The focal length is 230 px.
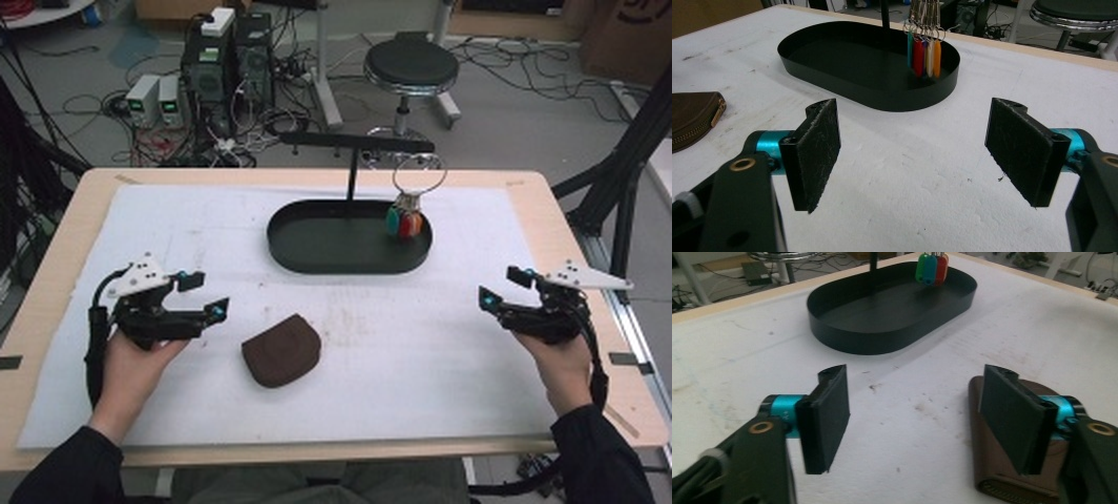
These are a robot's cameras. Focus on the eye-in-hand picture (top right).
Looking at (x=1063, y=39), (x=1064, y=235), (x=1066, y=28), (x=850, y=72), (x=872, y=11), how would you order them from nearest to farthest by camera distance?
1. (x=1064, y=235)
2. (x=850, y=72)
3. (x=1066, y=28)
4. (x=1063, y=39)
5. (x=872, y=11)

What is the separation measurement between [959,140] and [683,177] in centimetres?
27.0

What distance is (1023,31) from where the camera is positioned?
71.81 inches

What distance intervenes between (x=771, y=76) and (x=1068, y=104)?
15.76 inches

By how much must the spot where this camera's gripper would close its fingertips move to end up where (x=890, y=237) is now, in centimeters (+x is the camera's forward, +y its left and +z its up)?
(5.2, 1.2, -7.5)

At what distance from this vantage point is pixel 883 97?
0.26 metres

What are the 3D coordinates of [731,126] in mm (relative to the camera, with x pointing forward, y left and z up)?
(268, 193, -1)

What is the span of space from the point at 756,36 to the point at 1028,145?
559 mm

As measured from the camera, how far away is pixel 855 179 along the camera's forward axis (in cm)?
20.3

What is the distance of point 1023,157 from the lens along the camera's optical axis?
8.4 centimetres

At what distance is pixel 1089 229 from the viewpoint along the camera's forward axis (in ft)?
0.20

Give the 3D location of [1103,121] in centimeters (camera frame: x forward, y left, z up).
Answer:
(23.4, -21.4, 0.5)

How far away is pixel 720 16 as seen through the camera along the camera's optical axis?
1.54 meters

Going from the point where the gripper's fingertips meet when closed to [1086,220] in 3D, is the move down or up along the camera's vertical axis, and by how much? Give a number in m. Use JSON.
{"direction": "down", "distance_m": 0.020}

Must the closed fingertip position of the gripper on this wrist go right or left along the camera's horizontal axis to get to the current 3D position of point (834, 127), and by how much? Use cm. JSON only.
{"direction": "left", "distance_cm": 3.6}

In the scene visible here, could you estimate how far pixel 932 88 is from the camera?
0.25m

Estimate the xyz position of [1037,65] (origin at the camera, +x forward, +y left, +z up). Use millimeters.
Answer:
(321, -202, 85)

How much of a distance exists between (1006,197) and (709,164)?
28.0 cm

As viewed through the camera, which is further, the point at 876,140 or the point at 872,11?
the point at 872,11

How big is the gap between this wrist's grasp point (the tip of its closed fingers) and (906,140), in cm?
12.1

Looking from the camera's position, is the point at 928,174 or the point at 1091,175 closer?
the point at 1091,175

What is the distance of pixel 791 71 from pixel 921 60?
19.4 centimetres

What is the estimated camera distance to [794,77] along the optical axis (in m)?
0.34

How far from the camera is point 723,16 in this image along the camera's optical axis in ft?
5.11

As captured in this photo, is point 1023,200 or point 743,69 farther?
point 743,69

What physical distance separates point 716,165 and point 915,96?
214 mm

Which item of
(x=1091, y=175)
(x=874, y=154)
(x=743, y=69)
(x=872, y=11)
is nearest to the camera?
(x=1091, y=175)
